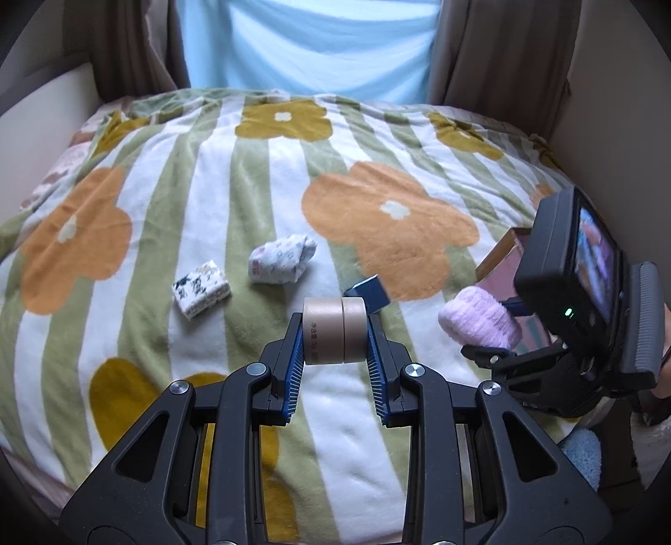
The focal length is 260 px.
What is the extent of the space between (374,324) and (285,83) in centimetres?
112.0

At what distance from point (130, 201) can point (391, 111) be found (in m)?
0.76

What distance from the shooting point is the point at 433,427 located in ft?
0.18

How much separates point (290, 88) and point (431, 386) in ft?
3.81

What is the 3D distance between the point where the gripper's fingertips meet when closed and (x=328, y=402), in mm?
158

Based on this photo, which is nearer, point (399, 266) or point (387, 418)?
point (387, 418)

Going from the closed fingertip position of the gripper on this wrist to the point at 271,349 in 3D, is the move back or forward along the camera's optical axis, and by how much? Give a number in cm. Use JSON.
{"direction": "back", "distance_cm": 3.7}

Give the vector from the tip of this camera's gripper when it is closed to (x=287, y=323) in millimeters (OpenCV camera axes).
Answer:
(-54, 39, 148)

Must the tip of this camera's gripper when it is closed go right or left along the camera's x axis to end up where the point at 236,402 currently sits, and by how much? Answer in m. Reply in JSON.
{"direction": "left", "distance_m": 0.029}

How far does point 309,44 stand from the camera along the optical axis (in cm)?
78.2

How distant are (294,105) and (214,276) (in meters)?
0.58

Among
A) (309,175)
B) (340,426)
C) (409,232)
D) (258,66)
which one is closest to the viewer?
(340,426)

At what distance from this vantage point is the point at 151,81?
0.60 m

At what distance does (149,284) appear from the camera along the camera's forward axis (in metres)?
0.26

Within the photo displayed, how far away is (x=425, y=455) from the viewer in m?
0.04

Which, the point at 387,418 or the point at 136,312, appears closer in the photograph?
the point at 387,418

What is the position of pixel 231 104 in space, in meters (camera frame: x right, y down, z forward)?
(-0.315, -0.457, 0.632)

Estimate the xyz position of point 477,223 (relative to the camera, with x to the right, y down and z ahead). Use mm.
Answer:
(248, -59, 405)

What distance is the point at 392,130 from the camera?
66.7 cm

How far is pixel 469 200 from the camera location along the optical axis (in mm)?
448

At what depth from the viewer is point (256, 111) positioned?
61.4 centimetres

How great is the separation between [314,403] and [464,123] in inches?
37.75

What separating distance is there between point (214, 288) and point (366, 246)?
202 mm

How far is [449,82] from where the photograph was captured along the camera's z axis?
0.84 m

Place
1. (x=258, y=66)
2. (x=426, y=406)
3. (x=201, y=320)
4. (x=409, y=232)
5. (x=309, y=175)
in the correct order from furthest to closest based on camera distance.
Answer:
(x=258, y=66) → (x=309, y=175) → (x=409, y=232) → (x=201, y=320) → (x=426, y=406)

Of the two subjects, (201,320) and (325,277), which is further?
(325,277)

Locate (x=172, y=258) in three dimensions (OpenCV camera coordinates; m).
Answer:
(-0.216, 0.003, 0.293)
